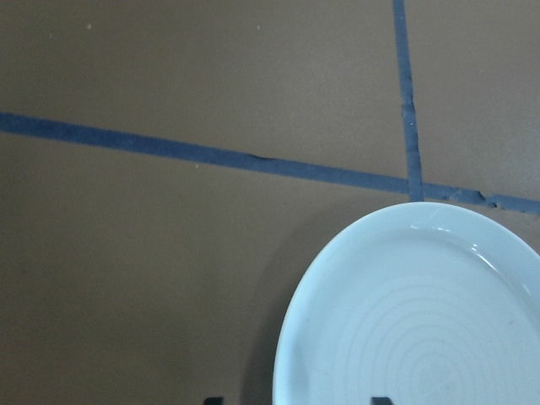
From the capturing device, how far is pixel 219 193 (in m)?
0.201

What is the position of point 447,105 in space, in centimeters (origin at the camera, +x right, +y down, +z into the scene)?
(11.9, -6.7, 26.4)

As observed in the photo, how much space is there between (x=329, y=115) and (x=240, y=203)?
0.080 m

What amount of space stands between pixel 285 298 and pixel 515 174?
0.183 meters

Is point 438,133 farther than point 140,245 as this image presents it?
Yes

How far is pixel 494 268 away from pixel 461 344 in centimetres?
5.0

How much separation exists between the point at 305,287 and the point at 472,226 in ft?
0.352

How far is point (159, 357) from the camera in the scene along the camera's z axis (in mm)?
171

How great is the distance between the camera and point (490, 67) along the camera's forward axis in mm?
287

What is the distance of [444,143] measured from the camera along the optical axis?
25.2 cm

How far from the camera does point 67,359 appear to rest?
0.163 metres

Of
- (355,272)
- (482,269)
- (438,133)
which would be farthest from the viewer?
(438,133)

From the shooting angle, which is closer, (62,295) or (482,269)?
(62,295)

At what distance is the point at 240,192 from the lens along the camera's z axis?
0.204 m

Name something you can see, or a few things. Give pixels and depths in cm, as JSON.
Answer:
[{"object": "plate", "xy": [422, 329], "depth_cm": 20.5}]

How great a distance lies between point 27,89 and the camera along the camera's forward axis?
0.191 m

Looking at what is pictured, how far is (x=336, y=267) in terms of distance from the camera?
0.643 feet

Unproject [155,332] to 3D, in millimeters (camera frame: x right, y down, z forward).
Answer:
(-51, 57, 174)
